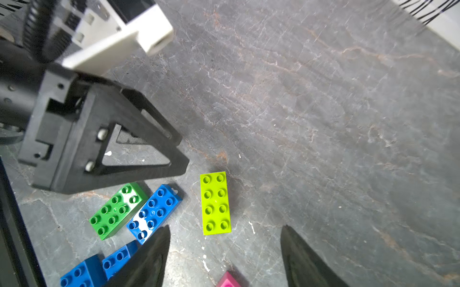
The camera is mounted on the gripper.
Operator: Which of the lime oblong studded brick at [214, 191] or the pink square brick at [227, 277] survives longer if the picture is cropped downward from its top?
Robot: The pink square brick
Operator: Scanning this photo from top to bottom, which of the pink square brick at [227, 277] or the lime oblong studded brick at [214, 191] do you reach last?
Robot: The pink square brick
